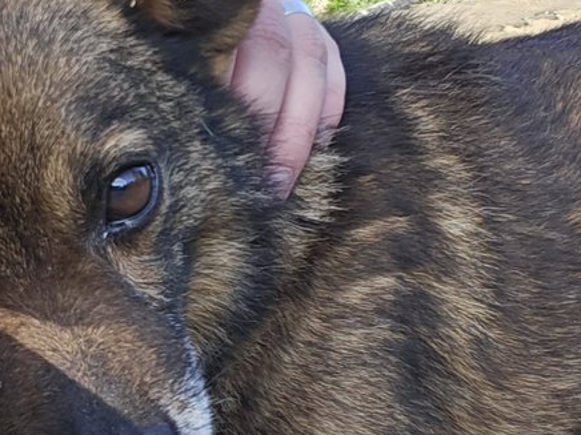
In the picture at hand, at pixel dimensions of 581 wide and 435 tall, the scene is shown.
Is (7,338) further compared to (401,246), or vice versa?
(401,246)

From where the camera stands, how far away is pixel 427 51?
244 cm

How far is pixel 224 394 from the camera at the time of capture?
73.6 inches

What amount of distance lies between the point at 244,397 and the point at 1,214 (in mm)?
537

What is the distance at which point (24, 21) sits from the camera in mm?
1797

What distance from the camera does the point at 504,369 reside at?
2232mm

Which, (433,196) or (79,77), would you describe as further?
(433,196)

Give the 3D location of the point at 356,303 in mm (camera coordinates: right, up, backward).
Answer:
(114, -152, -1969)

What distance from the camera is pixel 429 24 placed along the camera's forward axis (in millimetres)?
2571

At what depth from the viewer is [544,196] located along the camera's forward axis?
2.33 metres

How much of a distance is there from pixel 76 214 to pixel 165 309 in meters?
0.21

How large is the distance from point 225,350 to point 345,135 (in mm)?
478

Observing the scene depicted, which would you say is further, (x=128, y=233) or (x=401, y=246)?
(x=401, y=246)

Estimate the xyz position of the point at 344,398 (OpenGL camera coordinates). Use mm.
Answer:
(90, -307, -1898)

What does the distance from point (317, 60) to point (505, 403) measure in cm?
78

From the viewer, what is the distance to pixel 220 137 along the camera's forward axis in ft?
6.09

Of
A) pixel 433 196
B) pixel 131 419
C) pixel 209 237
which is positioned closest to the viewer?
pixel 131 419

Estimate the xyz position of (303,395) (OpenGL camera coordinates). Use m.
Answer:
(0.02, -0.30, -1.88)

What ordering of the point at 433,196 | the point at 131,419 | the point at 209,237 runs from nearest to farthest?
the point at 131,419 → the point at 209,237 → the point at 433,196

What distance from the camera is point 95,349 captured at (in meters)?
1.58

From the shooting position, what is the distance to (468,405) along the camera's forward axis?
7.14 feet

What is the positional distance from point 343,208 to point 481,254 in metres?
0.35

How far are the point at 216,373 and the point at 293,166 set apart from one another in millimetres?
374
